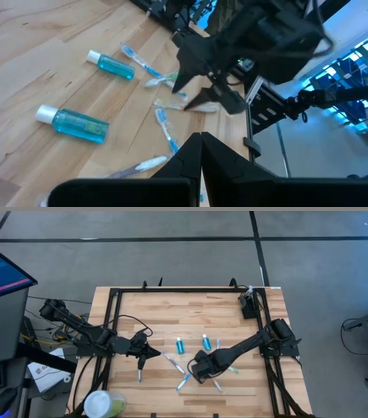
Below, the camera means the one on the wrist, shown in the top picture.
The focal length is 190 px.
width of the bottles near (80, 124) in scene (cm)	3.3
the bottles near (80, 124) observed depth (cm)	26.1
